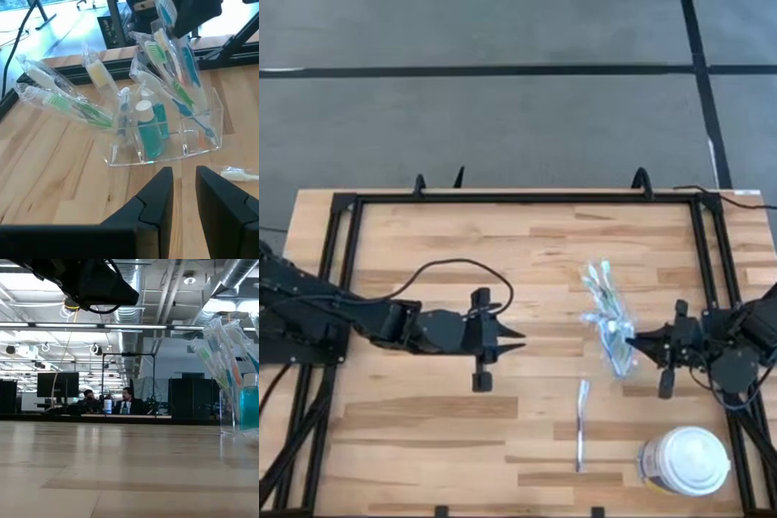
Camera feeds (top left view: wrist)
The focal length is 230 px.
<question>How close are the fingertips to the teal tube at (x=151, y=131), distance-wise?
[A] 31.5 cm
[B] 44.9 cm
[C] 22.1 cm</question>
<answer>[C]</answer>
